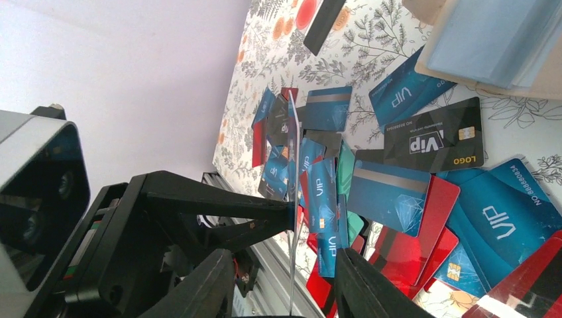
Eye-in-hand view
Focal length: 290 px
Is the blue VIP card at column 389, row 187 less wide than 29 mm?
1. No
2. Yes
1. No
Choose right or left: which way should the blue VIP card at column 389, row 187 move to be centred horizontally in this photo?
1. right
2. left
2. left
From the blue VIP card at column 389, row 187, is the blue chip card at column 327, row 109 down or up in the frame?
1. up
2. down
1. up
